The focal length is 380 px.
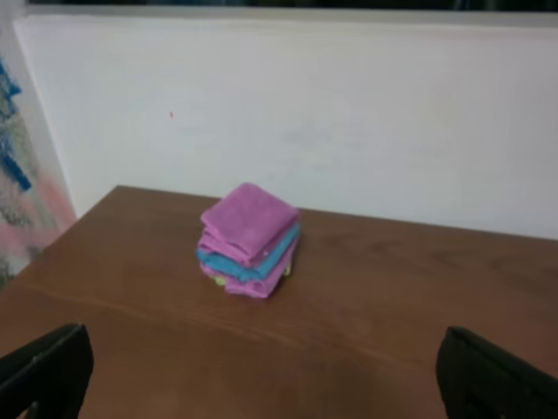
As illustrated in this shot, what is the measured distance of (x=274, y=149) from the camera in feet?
2.617

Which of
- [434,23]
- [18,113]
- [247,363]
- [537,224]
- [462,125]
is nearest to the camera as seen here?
[247,363]

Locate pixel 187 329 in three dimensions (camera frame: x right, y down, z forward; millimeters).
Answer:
(-135, 177, 549)

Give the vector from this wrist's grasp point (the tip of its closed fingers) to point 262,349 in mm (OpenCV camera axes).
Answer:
(-18, 161, 428)

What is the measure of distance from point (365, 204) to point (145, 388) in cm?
54.5

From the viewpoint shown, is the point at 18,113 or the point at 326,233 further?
the point at 18,113

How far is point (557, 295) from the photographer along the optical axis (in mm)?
620

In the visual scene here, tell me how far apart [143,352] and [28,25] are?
2.453 feet

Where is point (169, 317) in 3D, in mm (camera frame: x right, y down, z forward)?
(-168, 164, 568)

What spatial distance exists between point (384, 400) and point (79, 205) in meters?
0.908

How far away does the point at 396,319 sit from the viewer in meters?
0.572

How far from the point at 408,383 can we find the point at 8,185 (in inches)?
36.11

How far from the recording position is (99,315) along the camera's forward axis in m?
0.567

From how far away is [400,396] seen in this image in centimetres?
47.1

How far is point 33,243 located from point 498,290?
103.4 cm

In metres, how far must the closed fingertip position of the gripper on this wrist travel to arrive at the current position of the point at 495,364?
0.052

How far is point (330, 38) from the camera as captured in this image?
67.3 centimetres

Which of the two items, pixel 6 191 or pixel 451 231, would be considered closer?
pixel 451 231

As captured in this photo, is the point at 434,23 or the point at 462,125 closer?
the point at 434,23

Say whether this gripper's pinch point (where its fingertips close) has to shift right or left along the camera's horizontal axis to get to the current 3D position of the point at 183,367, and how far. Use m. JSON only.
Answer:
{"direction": "left", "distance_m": 0.123}

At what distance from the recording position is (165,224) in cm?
77.1

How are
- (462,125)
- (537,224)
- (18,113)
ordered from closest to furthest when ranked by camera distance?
(462,125)
(537,224)
(18,113)

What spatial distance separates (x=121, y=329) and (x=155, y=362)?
0.278 feet

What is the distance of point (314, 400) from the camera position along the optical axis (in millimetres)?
464

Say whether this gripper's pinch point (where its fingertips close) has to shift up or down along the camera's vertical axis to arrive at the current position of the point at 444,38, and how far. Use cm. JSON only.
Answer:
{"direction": "up", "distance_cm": 31.6}

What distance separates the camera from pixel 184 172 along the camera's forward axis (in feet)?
2.873

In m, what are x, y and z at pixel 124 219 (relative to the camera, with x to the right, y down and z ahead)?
(-0.328, 0.021, 0.786)
